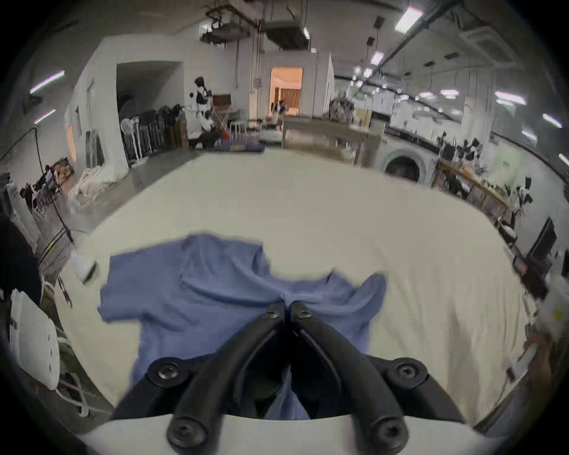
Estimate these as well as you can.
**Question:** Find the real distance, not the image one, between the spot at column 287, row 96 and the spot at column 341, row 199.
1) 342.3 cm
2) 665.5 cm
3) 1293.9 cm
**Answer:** 2) 665.5 cm

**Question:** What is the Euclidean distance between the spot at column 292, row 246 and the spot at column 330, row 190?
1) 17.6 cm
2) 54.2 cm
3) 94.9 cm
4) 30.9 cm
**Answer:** 4) 30.9 cm

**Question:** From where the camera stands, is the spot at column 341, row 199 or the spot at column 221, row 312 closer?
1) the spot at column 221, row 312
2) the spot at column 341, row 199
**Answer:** 1) the spot at column 221, row 312

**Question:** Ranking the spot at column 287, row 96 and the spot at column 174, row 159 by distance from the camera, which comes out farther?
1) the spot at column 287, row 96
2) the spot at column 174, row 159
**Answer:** 1) the spot at column 287, row 96

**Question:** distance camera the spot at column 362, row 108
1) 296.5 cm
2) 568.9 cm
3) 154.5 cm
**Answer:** 2) 568.9 cm

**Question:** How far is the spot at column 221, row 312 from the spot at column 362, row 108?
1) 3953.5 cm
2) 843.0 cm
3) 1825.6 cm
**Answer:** 2) 843.0 cm

